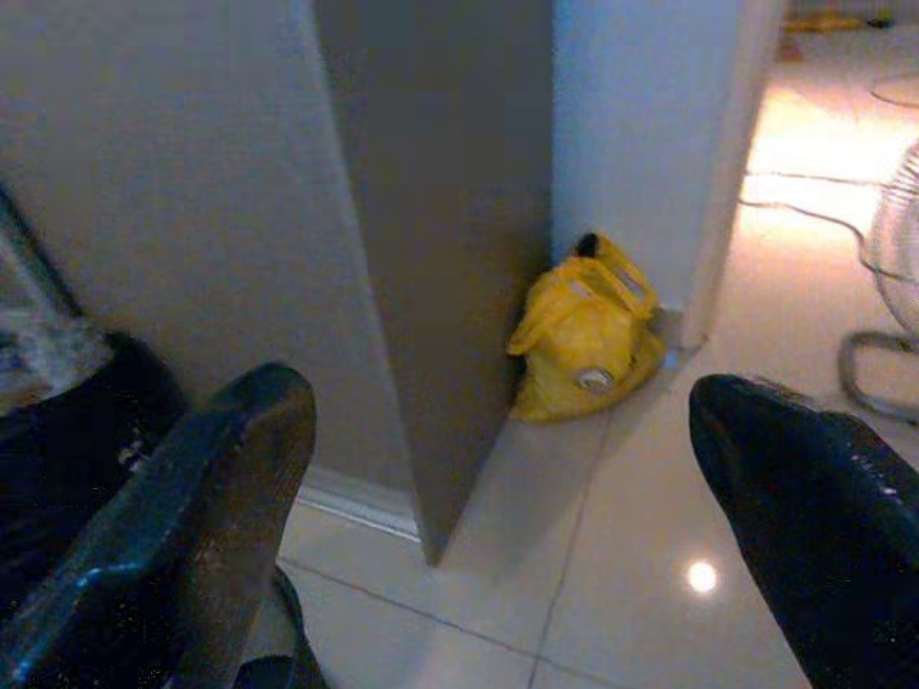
[request] Would a 65 cm slot accommodate the yellow bag widthwise? (yes/no)
[reply] yes
